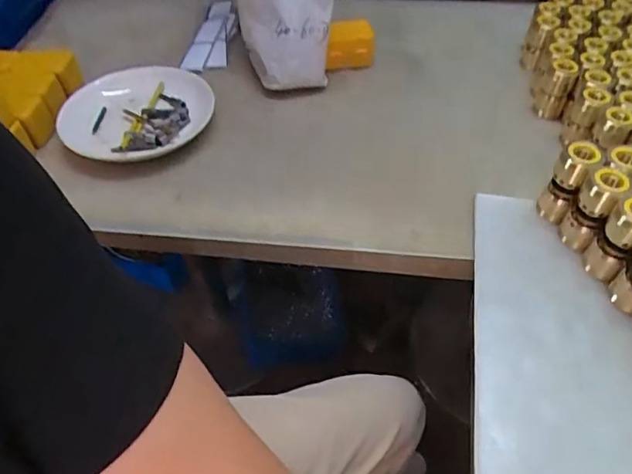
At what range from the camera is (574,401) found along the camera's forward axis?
42.1 cm

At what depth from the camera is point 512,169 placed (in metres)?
0.756

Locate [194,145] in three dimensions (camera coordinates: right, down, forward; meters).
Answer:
(-0.155, -0.117, 0.635)

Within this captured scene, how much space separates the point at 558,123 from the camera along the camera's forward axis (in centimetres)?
69.2

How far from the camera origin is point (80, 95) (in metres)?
0.700

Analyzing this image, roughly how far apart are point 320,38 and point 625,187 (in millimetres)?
420

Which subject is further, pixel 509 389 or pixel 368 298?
pixel 368 298

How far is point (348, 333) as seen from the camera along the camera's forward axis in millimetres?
1245

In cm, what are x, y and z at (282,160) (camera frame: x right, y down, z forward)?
(-4.3, -9.8, 63.6)

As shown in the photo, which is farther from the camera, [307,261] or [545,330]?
[307,261]

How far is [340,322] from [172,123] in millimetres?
720

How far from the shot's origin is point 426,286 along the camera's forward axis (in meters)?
1.069

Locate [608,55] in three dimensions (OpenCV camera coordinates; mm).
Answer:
(395, -246, 673)

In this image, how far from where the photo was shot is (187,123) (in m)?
0.668

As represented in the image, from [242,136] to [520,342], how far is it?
0.418 metres

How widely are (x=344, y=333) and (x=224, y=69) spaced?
2.380 ft

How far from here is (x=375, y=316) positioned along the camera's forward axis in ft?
3.881

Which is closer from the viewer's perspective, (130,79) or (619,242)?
(619,242)

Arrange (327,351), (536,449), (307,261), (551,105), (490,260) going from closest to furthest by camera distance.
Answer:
(536,449)
(490,260)
(307,261)
(551,105)
(327,351)

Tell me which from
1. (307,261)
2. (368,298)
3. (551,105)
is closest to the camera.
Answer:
(307,261)

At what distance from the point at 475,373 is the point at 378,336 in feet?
2.589

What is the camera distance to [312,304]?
47.83 inches

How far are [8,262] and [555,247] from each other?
1.690 ft
